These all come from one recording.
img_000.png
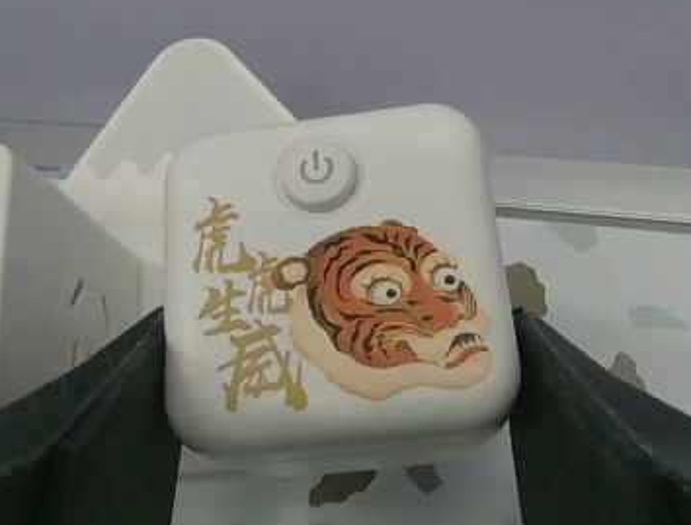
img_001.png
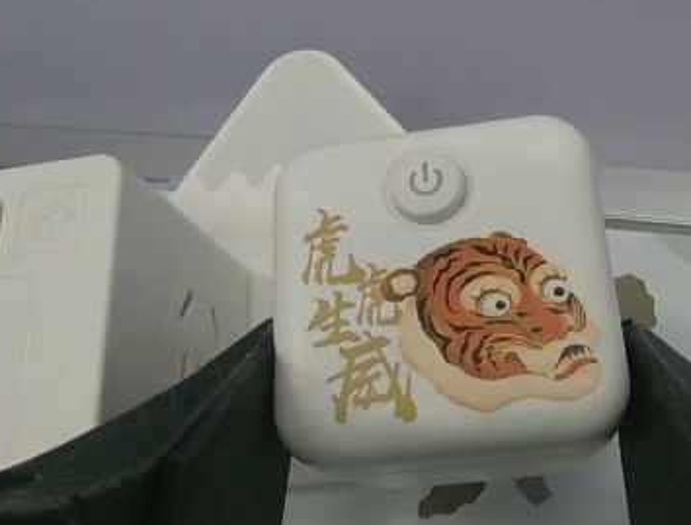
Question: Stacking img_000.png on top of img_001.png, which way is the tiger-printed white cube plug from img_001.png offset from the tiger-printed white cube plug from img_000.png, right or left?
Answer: right

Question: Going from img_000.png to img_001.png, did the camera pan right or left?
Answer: left

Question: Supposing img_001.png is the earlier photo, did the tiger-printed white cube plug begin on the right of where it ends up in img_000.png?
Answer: yes

